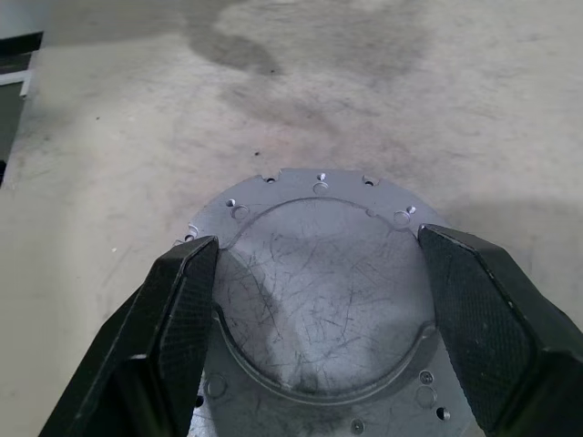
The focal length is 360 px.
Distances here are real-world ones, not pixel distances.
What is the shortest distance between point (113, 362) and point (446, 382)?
0.240 ft

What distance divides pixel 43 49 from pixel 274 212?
0.240m

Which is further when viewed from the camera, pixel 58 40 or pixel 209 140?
pixel 58 40

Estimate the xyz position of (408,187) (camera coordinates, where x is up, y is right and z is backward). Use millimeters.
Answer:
(13, 52, -156)

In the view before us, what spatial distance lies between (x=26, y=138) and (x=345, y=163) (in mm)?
180

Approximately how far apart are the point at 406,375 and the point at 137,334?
0.062 meters

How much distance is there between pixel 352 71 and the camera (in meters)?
0.202

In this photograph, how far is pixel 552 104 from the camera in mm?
178

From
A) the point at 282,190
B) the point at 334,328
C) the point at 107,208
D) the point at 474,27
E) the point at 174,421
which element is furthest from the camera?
the point at 474,27

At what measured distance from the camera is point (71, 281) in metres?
0.153

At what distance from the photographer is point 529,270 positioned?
13.4 centimetres

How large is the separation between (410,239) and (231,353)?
0.059 m

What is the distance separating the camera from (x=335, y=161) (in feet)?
0.549

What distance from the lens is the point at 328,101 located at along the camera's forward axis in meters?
0.190

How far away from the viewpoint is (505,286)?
6.6 cm

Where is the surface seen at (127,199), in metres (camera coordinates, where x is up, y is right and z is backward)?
(0.008, -0.078, -0.173)

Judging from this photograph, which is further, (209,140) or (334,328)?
(209,140)

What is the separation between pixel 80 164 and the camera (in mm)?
187

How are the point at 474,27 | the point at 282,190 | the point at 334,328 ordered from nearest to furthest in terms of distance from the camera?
1. the point at 334,328
2. the point at 282,190
3. the point at 474,27

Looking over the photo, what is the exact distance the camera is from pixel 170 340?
6.4 cm

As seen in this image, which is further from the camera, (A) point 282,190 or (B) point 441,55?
(B) point 441,55

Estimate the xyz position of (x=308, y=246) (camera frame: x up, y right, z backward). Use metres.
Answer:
(-0.008, 0.006, -0.103)
